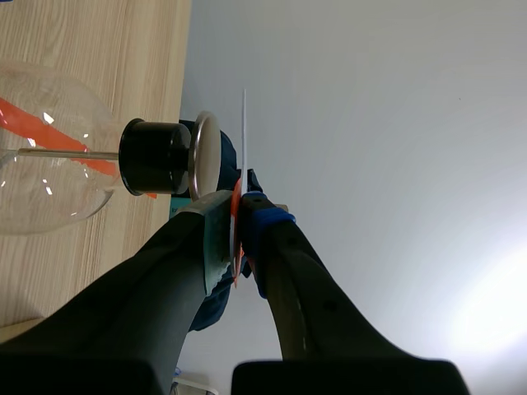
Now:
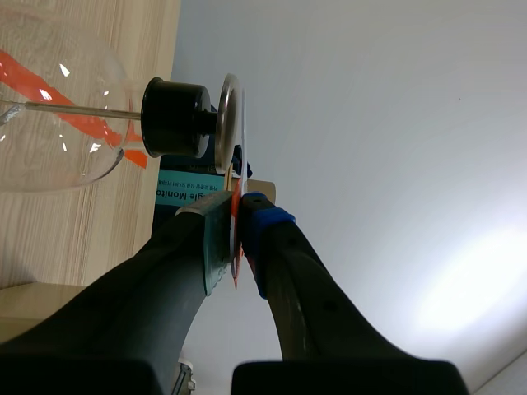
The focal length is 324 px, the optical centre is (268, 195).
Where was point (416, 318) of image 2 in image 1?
[448, 338]
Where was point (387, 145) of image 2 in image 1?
[400, 159]
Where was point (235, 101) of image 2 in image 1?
[209, 136]
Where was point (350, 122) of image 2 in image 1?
[360, 139]
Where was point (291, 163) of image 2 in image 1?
[304, 183]
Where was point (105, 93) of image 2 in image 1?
[87, 137]
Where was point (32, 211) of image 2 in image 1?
[37, 249]
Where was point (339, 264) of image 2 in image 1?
[361, 284]
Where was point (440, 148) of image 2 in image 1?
[456, 159]
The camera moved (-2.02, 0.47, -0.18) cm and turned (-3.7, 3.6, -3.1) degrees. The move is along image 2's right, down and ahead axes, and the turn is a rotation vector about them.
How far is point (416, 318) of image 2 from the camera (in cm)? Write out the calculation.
Match in image 1: (448, 338)
Lens distortion: small
With the camera's turn undone = (448, 338) rotated by (3.7, -3.6, 3.1) degrees = (411, 318)
Disparity in x = 411 - 416 = -5 px, too small to triangulate
Estimated depth ≈ 159.1 cm
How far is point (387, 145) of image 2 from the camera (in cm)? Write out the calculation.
Match in image 1: (400, 159)
Lens distortion: small
With the camera's turn undone = (400, 159) rotated by (3.7, -3.6, 3.1) degrees = (380, 145)
Disparity in x = 380 - 387 = -7 px, too small to triangulate
Estimated depth ≈ 102.5 cm
